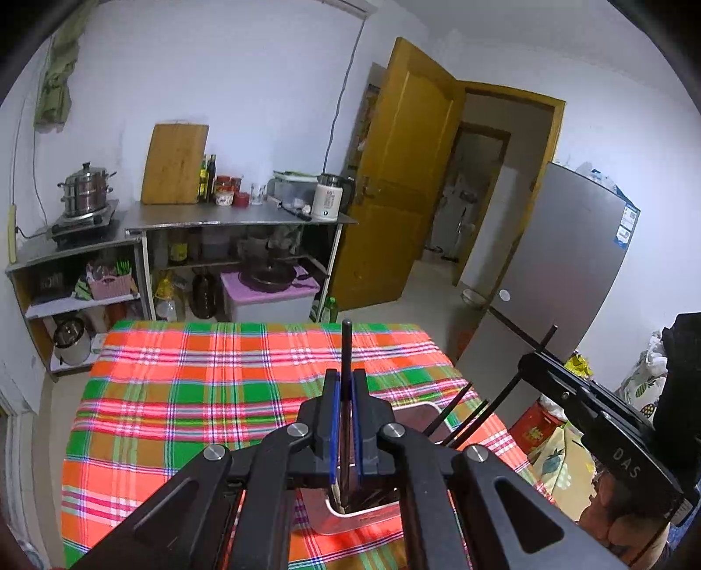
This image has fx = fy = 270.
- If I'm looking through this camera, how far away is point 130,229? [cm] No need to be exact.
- 79 cm, roughly.
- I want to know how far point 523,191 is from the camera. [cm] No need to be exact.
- Estimated at 223 cm.
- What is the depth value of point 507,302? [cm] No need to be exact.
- Looks like 111 cm.
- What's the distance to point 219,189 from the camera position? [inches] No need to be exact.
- I'd say 50 in.
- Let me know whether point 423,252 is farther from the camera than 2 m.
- yes
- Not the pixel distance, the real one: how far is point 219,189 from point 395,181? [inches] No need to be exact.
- I'd say 43 in.
